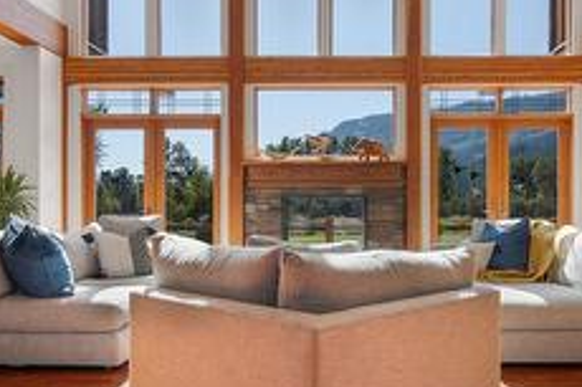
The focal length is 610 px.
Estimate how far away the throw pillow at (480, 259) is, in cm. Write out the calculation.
Endpoints: (478, 241), (478, 277)
True span ≈ 26.7 cm
Span in the image = 277 - 241 = 36 px
Depth = focal length * true span / span in the image = 610 * 26.7 / 36 = 452.4 cm
